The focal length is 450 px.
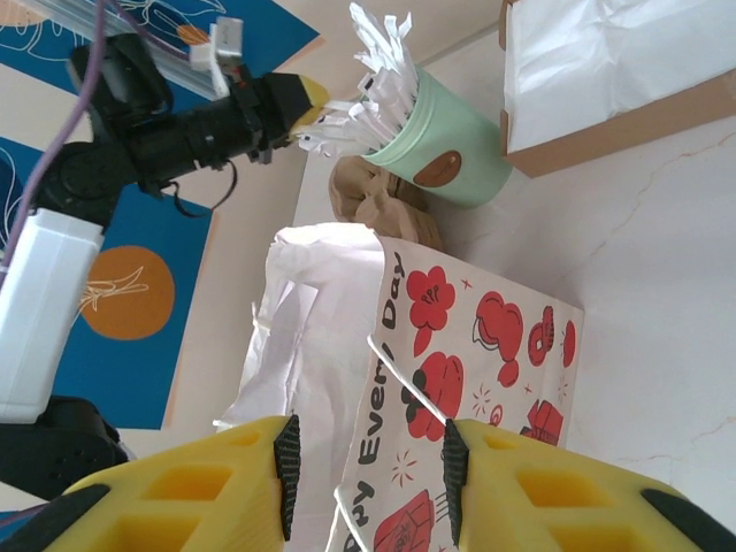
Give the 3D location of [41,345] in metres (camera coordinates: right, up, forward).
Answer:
(-0.272, -0.058, 0.375)

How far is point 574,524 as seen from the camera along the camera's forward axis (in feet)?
0.19

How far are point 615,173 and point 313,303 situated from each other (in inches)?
11.93

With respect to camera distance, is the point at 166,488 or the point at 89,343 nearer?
the point at 166,488

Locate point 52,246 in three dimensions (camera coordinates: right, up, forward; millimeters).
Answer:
(-259, 24, 370)

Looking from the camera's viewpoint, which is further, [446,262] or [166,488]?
[446,262]

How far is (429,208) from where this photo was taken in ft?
1.96

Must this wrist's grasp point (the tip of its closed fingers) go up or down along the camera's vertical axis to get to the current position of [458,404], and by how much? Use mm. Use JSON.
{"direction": "down", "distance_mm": 49}

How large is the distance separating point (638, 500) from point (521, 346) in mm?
288

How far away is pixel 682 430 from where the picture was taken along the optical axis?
32.9 centimetres

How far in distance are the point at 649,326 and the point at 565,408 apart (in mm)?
97

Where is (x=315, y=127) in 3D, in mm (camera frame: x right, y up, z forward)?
(-46, 138, 417)

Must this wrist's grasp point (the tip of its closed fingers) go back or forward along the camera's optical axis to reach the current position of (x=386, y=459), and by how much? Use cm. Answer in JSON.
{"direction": "forward", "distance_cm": 15.1}

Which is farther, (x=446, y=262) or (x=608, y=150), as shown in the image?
(x=608, y=150)

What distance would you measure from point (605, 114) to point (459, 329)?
0.798 feet

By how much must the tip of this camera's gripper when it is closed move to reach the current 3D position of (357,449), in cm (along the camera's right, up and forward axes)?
(-0.6, -5.2, 13.0)

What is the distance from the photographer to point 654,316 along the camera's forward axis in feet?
1.19

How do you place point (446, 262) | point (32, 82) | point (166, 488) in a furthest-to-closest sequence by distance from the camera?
point (32, 82) → point (446, 262) → point (166, 488)

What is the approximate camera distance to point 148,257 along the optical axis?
31.18 inches

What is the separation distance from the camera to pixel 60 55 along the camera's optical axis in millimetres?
714

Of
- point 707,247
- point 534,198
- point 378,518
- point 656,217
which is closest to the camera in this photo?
point 378,518

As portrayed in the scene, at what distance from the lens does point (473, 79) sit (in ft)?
1.96

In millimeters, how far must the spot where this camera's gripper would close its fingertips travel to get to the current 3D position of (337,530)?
153

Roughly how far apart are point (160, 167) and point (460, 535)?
16.47 inches

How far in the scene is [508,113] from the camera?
0.47 metres

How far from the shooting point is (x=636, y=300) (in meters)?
0.38

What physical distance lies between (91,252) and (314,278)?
199 mm
